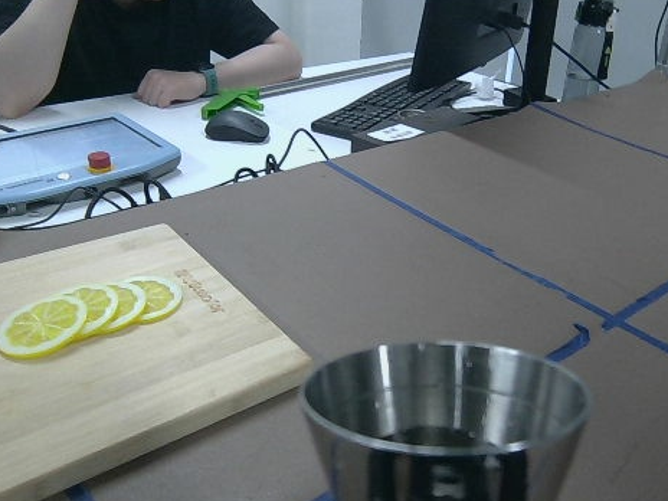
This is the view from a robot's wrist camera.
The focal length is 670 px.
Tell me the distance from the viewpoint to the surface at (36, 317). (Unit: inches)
18.6in

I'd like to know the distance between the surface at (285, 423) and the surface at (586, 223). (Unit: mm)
413mm

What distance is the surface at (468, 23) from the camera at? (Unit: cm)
99.6cm

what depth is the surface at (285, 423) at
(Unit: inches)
16.6in

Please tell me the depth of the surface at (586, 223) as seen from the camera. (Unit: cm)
67.9cm

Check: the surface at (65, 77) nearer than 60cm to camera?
no

